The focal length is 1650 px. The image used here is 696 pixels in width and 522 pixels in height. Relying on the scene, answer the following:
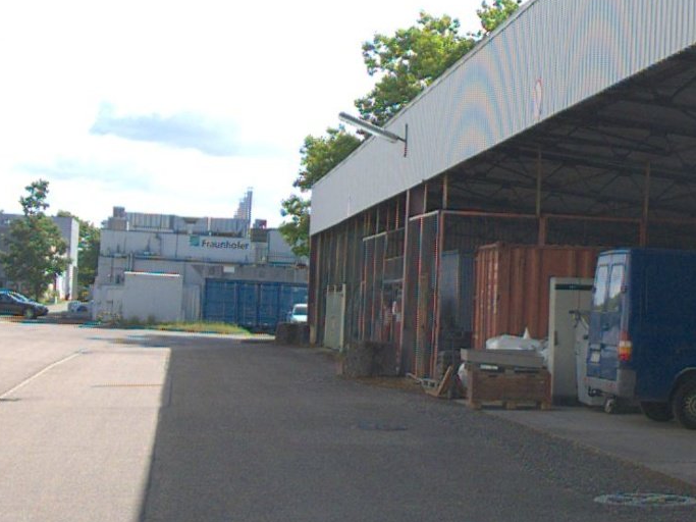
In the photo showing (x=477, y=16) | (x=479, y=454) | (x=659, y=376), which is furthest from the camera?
(x=477, y=16)

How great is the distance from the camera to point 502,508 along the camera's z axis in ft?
41.2

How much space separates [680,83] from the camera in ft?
91.4

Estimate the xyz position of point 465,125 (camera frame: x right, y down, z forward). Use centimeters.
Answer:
(201, -220, 2821)

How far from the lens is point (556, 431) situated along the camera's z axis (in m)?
20.4

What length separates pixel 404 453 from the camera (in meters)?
17.1

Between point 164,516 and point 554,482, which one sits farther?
point 554,482

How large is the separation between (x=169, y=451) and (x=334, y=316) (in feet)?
122

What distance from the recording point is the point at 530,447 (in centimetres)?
1831

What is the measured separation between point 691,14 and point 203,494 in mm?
6483

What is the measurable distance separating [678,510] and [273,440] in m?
6.51

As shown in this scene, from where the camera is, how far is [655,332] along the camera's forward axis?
21.6 metres

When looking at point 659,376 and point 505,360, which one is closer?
point 659,376

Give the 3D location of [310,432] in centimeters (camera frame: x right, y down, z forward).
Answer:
(-45, 195, 1963)

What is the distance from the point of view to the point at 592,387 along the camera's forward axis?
22.8 m

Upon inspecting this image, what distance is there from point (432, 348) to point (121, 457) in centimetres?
1608

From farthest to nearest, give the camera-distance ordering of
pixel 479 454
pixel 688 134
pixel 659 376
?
pixel 688 134, pixel 659 376, pixel 479 454

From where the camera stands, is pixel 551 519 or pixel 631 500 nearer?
pixel 551 519

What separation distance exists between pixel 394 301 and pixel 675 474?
24.2 metres

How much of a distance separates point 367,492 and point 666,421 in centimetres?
1023

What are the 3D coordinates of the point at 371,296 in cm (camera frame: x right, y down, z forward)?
(63, 91, 4461)

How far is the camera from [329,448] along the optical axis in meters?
17.6

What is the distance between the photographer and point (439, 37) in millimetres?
70633
